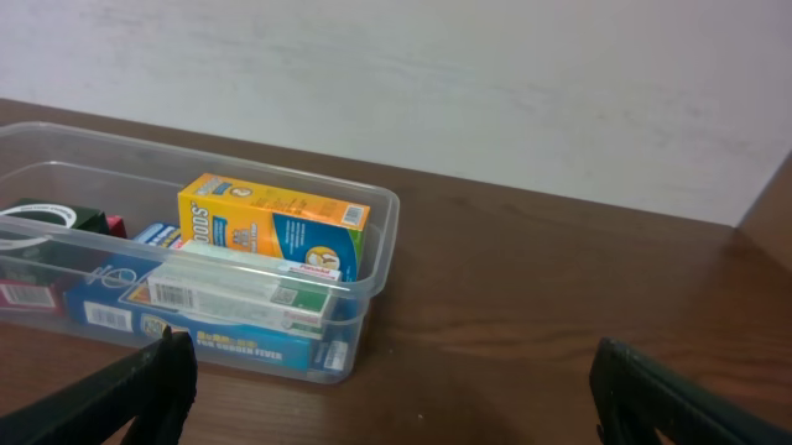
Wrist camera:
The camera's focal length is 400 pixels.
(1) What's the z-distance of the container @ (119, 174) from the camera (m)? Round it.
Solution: 0.34 m
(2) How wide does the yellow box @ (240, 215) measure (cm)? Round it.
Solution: 5 cm
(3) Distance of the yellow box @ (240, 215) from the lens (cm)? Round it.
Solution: 30 cm
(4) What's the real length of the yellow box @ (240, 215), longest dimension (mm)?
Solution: 142 mm
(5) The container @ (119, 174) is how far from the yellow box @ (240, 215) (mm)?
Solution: 126 mm
